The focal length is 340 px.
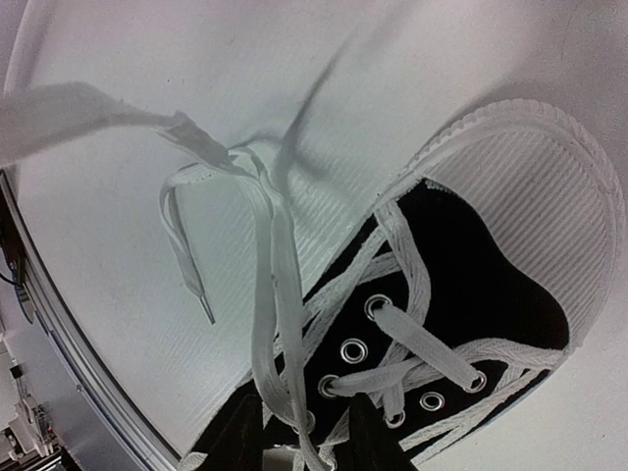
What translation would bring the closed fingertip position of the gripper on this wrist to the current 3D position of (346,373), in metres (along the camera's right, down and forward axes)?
(0.010, -0.008, 0.006)

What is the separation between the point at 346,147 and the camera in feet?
0.468

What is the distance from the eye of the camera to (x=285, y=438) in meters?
0.099

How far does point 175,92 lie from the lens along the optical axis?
181mm

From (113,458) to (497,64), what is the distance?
0.594m

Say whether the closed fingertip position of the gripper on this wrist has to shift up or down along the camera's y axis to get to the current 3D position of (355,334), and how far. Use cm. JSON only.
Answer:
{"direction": "up", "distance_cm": 2.1}

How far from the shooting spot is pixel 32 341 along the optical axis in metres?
0.426

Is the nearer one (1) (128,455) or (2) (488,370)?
(2) (488,370)

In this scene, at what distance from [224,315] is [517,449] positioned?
0.609 ft

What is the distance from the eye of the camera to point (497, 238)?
0.087 m

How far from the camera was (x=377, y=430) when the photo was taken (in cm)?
7.3

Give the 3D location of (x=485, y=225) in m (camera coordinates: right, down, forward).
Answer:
(0.051, -0.003, 0.088)

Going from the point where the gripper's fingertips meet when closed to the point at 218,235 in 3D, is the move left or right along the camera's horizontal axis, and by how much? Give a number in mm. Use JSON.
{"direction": "left", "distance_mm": 52}

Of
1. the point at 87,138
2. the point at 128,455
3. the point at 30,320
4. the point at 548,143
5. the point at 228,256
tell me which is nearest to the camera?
the point at 548,143

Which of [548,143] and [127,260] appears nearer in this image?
[548,143]

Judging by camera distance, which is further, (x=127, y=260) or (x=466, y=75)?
(x=127, y=260)

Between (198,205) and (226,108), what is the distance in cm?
5.7

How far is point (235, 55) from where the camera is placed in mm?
158

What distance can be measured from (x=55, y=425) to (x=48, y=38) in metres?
0.754

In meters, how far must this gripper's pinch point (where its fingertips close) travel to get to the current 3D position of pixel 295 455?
0.027

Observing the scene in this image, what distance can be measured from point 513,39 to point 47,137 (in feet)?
1.309

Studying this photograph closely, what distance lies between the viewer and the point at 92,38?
21.6cm

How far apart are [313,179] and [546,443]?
0.182 m

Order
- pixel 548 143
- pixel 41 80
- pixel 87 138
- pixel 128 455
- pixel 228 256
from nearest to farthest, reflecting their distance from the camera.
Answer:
pixel 548 143 < pixel 228 256 < pixel 87 138 < pixel 41 80 < pixel 128 455

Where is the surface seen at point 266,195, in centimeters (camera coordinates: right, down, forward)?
(-2.0, -2.0, 16.5)

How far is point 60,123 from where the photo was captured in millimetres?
257

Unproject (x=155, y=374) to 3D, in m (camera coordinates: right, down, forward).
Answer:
(-0.129, 0.118, 0.253)
